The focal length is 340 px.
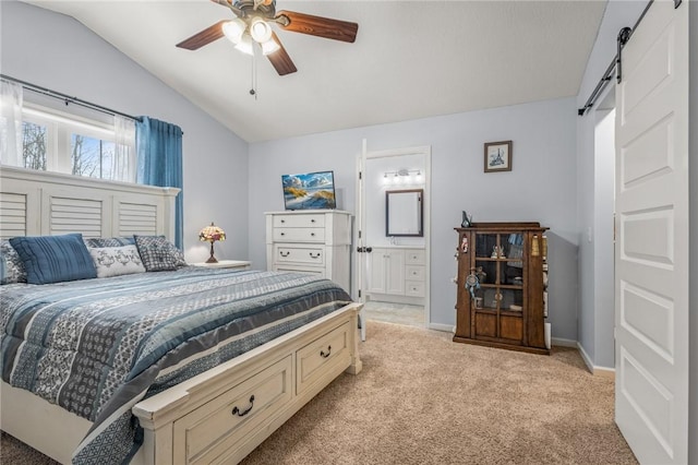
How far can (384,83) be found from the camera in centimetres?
338

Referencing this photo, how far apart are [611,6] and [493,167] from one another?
1.53 metres

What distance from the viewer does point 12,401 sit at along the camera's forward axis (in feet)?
5.33

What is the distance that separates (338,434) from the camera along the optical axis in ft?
5.83

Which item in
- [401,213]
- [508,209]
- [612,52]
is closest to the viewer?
[612,52]

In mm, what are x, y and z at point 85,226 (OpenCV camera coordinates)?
(-2242, -51, 2885)

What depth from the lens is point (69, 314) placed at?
4.69 ft

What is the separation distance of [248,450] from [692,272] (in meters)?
1.93

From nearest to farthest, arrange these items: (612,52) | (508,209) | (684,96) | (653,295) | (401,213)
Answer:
1. (684,96)
2. (653,295)
3. (612,52)
4. (508,209)
5. (401,213)

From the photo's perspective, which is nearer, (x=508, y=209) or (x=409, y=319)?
(x=508, y=209)

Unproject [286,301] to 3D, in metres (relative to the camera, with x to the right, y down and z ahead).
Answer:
(-0.36, 0.39, 1.93)

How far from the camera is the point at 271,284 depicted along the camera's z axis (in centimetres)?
215

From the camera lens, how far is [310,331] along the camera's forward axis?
78.2 inches

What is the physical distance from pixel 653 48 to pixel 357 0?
1.89 metres

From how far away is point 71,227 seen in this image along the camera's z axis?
2795mm

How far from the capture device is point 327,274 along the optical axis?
3893mm

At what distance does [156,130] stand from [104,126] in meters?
0.45

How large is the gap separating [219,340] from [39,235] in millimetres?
2219

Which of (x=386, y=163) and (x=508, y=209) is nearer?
(x=508, y=209)

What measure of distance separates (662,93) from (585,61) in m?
1.77

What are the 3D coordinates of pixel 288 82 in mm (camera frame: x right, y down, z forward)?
(-633, -1567, 3541)

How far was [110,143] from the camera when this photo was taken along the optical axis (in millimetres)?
3453

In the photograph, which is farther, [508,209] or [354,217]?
[354,217]
